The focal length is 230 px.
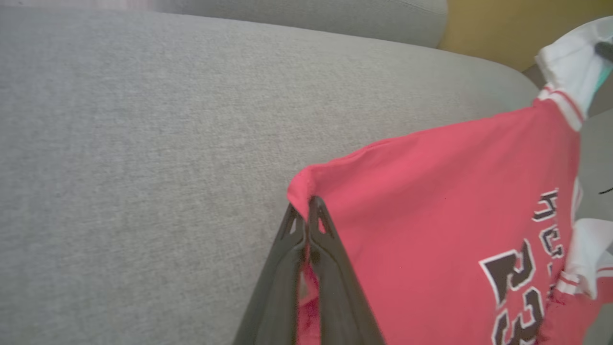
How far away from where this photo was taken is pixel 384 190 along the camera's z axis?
0.15 m

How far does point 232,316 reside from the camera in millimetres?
118

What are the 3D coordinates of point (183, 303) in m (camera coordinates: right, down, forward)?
(-0.060, 0.058, 0.112)

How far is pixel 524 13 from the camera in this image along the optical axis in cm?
44.2

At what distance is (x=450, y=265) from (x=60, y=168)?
0.24m

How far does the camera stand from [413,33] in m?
0.47

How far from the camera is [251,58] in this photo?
7.26 inches

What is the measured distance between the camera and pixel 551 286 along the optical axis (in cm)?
20.1

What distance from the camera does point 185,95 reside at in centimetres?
15.2

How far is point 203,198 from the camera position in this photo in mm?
132

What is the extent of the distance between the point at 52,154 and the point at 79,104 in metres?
0.03

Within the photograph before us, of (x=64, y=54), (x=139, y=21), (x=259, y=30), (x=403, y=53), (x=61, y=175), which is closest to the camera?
(x=61, y=175)

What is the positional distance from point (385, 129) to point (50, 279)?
23.1 centimetres

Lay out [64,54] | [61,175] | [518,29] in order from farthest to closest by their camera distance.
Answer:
[518,29] > [64,54] > [61,175]

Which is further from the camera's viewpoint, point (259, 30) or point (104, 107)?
point (259, 30)

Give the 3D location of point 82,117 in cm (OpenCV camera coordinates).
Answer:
(-12.5, -3.6, 12.5)

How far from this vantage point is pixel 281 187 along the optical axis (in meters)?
0.15

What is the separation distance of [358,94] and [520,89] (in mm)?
379

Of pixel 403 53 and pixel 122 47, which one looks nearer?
pixel 122 47

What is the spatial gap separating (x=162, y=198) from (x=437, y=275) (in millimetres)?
178

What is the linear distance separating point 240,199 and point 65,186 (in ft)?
0.28

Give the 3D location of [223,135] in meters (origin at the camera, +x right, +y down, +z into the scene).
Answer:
(-0.053, -0.030, 0.150)

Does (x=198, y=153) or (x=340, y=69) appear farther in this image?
(x=340, y=69)
